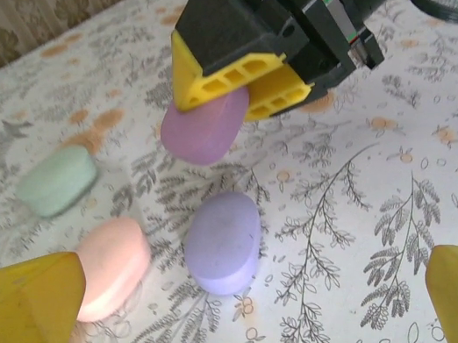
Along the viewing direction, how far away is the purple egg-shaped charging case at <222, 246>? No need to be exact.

Roughly 19 centimeters from the viewpoint.

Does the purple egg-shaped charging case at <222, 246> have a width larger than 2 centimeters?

Yes

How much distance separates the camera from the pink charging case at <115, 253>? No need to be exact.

I'd say 19 centimeters.

